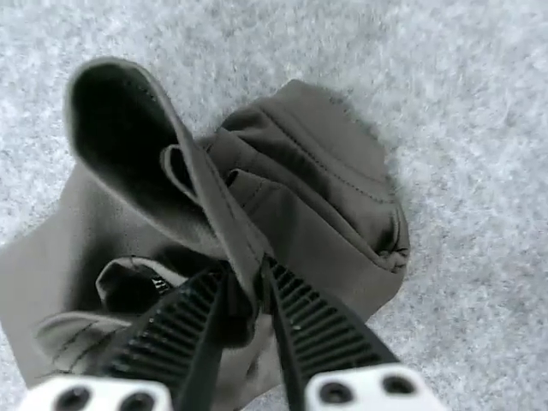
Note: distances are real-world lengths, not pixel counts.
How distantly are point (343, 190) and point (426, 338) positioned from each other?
0.270 feet

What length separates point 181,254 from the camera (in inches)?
7.15

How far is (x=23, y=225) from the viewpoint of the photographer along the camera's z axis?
19.8cm

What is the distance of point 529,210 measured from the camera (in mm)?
180

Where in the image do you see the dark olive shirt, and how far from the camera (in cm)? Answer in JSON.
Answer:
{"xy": [335, 197], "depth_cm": 17.6}

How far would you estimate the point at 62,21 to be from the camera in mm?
191

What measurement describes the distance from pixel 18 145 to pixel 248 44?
0.412 ft

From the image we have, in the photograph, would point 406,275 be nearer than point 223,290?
No

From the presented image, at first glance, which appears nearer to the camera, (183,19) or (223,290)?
(223,290)

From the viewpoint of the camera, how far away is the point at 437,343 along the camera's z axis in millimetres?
186

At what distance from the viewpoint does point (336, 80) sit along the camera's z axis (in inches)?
7.23

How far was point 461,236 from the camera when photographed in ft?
0.600

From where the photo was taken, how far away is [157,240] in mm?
182

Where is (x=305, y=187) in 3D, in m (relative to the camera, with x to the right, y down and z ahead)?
(0.019, -0.006, 0.176)

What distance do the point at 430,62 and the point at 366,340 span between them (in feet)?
0.469

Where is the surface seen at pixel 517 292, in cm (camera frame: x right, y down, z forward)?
(11.9, 4.3, 18.3)

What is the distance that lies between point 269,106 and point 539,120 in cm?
12.3
